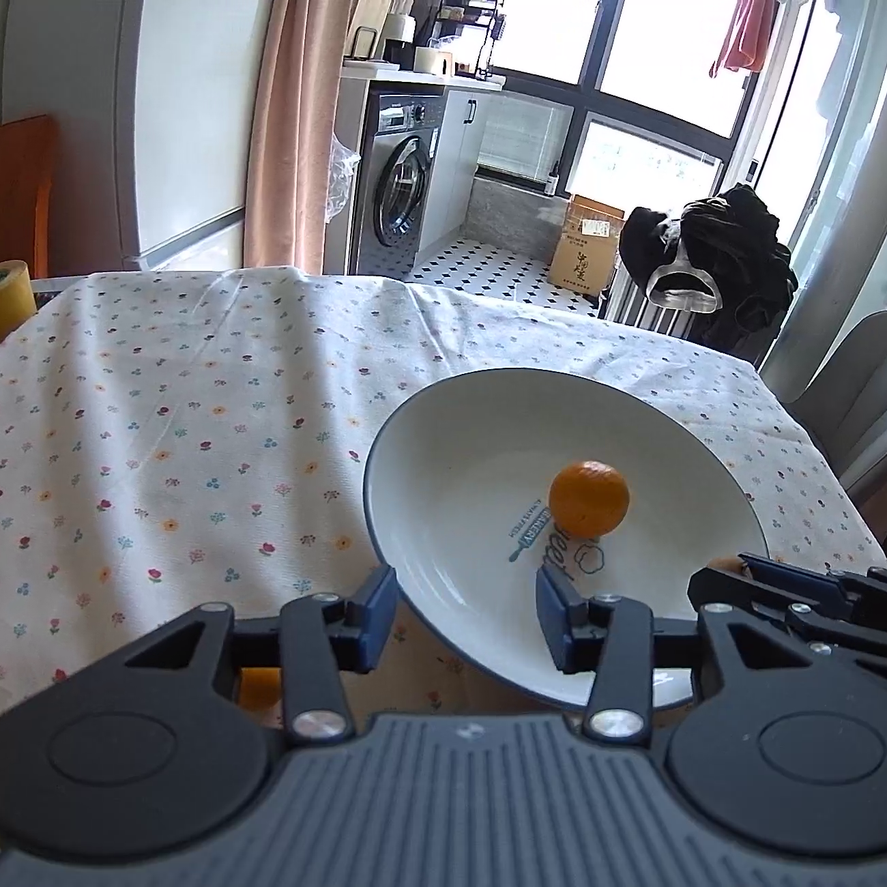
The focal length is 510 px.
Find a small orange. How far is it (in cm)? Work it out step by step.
Position in the image: (589, 494)
Endpoints: (550, 489), (627, 508)
Size in pixels = sqrt((627 - 550)^2 + (508 - 489)^2) = 79 px
True size: about 4.0 cm
Distance = focal length * true size / size in pixels = 510 * 4.0 / 79 = 25.8 cm
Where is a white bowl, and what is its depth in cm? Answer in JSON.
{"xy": [460, 469], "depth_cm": 26.6}
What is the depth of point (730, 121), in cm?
190.2
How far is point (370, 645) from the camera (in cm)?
10.4
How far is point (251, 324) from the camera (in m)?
0.355
